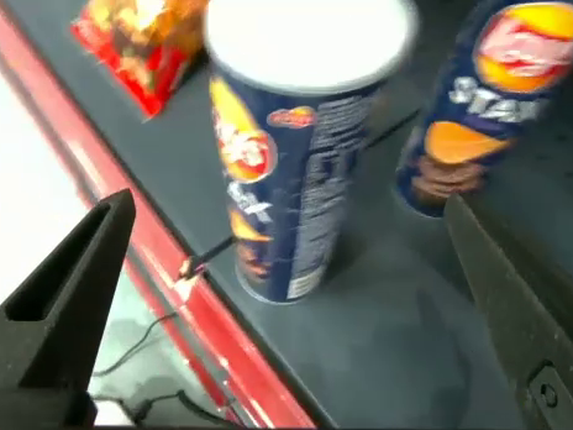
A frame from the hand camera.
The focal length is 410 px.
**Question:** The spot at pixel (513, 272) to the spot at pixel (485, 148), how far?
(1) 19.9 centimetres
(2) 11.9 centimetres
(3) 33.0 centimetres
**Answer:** (1)

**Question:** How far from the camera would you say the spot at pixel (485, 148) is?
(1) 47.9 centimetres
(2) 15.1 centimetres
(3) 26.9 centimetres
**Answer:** (3)

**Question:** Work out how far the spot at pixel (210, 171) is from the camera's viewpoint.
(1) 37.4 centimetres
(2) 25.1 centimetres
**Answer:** (1)

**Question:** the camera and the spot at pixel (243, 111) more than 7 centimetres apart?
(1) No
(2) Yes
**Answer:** (2)

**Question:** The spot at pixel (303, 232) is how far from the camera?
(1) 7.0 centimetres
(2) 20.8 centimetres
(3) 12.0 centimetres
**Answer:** (2)

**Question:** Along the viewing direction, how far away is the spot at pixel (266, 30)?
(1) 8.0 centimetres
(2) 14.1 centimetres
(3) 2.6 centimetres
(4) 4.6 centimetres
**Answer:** (2)

